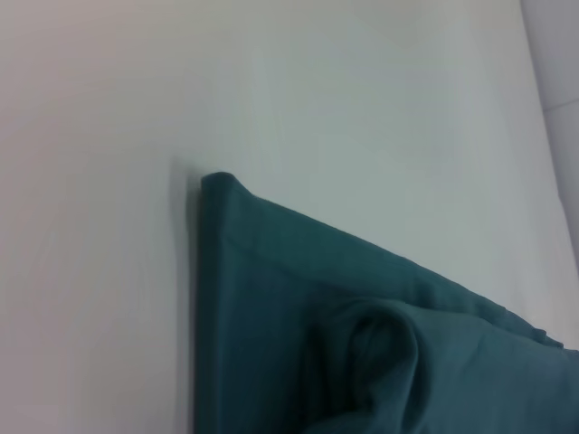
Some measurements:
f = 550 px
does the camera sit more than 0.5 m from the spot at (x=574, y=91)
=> Yes
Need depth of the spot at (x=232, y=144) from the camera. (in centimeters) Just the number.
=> 20.7
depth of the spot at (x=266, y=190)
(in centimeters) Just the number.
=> 21.8
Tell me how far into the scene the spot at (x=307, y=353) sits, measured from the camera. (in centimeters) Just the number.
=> 19.8
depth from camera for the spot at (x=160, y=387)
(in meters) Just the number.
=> 0.155
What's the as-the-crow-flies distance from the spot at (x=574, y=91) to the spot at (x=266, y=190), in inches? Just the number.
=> 37.6
